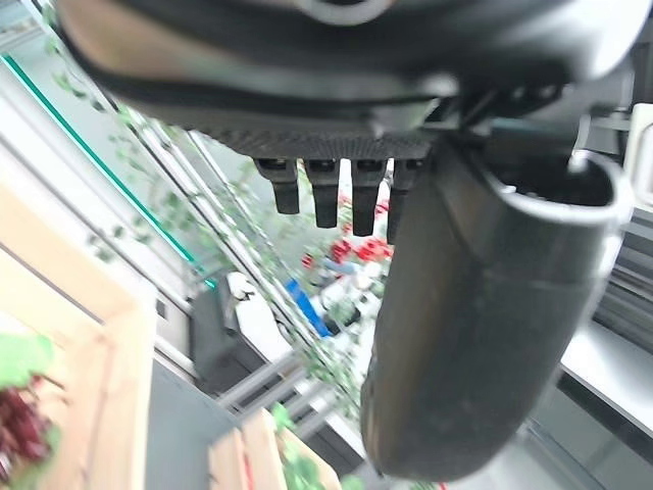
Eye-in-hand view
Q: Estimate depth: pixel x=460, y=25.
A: 4.1 cm
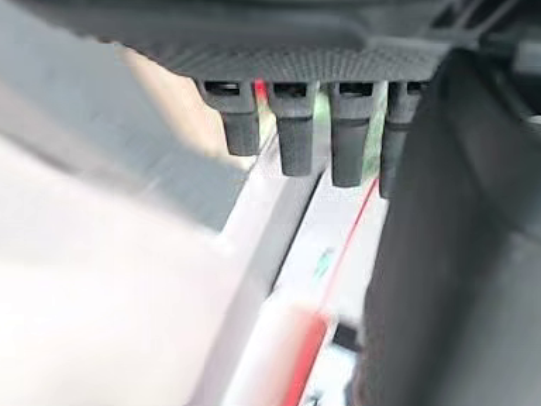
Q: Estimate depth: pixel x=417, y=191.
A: 5.8 cm
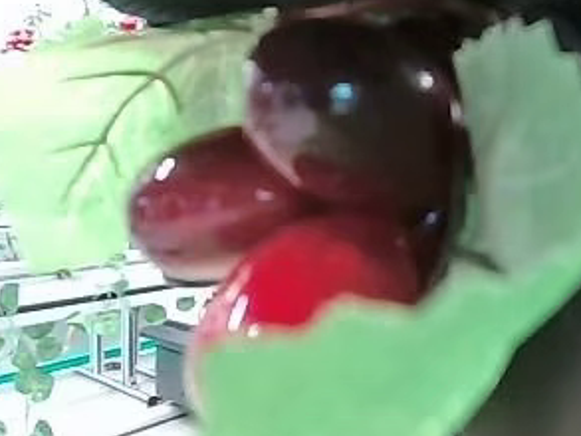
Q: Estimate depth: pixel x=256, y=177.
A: 7.4 cm
